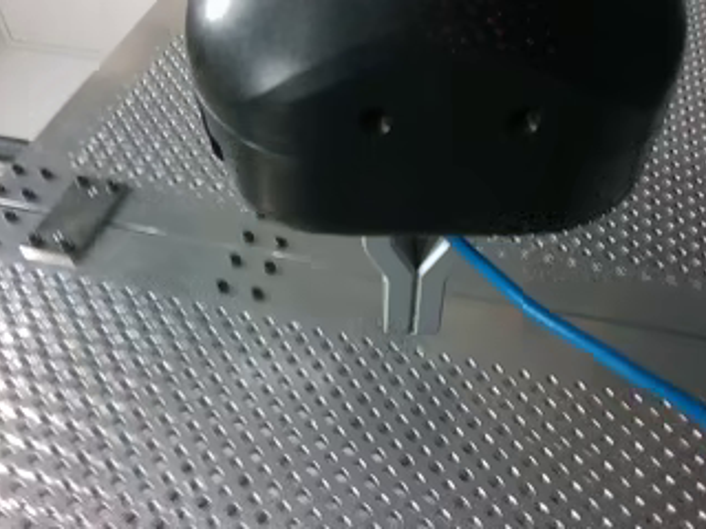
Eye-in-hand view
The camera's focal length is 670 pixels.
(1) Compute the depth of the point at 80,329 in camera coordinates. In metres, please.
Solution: 0.520 metres.
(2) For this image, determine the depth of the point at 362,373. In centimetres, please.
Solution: 49.3 centimetres.
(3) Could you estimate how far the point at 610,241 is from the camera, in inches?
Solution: 23.1 inches.
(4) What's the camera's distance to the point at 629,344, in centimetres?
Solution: 51.2 centimetres.
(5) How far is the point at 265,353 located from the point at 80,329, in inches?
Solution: 5.7 inches.
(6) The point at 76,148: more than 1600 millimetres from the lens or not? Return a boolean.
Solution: False
